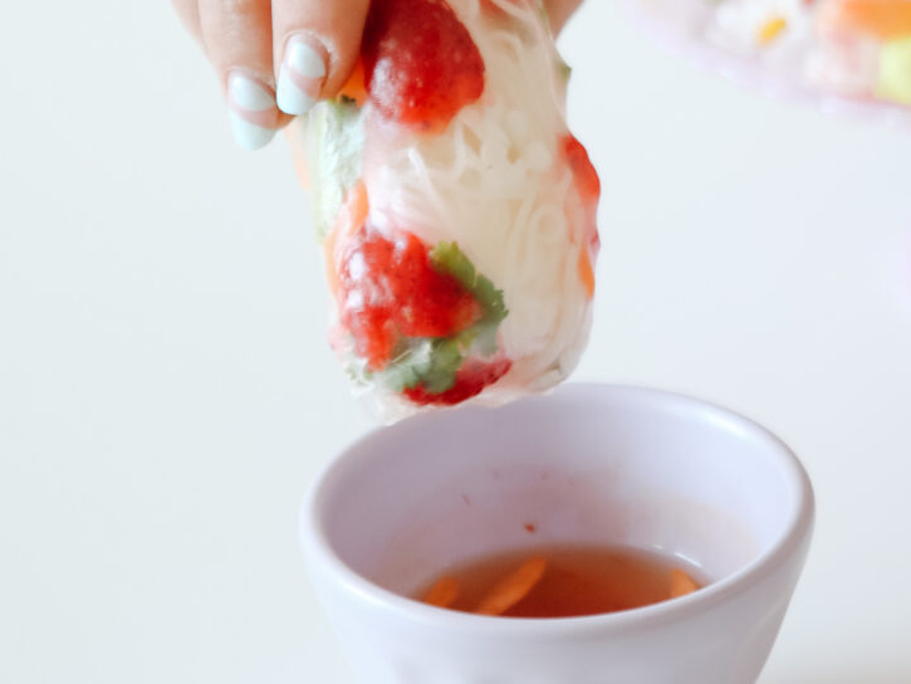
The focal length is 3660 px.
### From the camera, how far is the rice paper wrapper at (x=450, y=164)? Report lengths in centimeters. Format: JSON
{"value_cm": 68.9}

